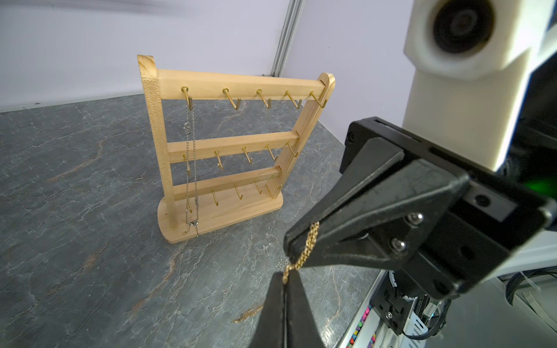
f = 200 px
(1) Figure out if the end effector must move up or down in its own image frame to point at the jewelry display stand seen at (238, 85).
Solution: up
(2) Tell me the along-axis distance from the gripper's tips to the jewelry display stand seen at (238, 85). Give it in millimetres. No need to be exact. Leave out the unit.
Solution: 167
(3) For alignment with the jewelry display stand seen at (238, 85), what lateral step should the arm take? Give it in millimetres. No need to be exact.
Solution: left: 47
